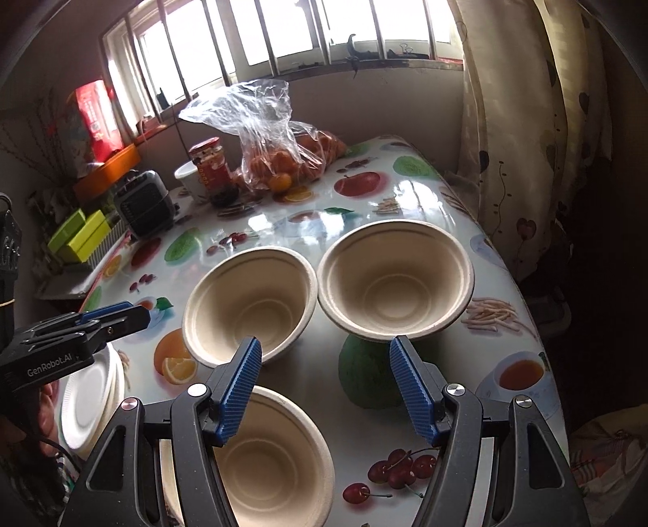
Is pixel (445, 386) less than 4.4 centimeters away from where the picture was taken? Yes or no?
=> No.
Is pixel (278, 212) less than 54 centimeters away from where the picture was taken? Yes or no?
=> Yes.
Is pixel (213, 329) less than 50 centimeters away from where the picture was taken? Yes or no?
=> Yes.
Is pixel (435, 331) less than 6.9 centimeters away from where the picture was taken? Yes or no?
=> No.
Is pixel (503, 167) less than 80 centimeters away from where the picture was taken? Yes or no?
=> Yes.
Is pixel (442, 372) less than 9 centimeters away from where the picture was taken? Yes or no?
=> No.
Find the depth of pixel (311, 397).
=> Approximately 19 centimeters.
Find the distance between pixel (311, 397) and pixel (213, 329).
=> Approximately 12 centimeters.
